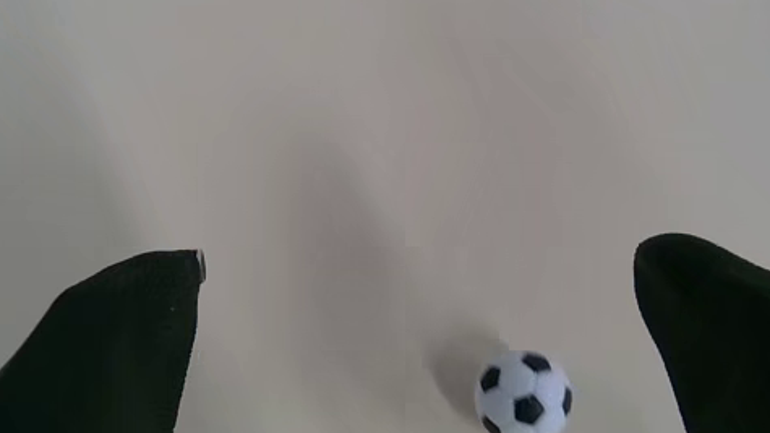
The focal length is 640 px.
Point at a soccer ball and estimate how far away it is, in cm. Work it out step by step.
Position in the image: (522, 394)
Opposite edges: (477, 383), (568, 413)
Span in pixels = √((568 − 477)² + (413 − 383)²) = 96 px
Physical span ≈ 2.2 cm
Depth = focal length × physical span ÷ span in pixels = 640 × 2.2 ÷ 96 = 14.7 cm
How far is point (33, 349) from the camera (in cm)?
6.6
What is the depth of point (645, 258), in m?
0.098
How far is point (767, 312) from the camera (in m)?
0.070
